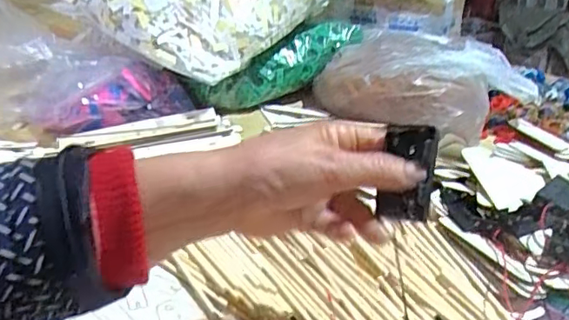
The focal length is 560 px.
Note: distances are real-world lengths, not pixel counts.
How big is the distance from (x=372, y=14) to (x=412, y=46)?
22.5cm

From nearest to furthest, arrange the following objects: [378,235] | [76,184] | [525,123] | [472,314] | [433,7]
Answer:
[76,184], [378,235], [472,314], [525,123], [433,7]

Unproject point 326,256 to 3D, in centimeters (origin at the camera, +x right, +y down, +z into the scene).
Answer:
(3.7, 8.5, 48.8)

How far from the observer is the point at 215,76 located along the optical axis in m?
0.71

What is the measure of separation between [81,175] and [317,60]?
1.996ft

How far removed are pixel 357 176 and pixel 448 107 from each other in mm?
464

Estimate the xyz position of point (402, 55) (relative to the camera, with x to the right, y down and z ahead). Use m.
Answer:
(0.164, -0.146, 0.780)

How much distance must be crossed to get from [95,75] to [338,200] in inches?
17.45

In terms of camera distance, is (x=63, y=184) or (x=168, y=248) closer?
(x=63, y=184)

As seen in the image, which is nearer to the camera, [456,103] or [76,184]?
[76,184]

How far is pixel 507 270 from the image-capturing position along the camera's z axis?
44.6cm

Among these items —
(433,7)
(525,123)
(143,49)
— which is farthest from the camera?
(433,7)

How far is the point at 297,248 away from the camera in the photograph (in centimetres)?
49.9

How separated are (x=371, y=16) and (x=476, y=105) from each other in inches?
12.74

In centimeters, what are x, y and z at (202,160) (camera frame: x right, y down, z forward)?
(-4.6, 0.0, 31.4)

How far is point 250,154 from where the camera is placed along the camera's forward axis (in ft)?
1.04

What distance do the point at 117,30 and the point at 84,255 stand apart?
495mm

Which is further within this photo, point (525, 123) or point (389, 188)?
point (525, 123)

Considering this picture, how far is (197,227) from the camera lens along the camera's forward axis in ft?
1.07

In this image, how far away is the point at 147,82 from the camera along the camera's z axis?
706mm

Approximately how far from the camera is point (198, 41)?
2.386 ft

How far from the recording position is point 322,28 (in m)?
0.88

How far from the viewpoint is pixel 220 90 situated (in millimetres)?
773
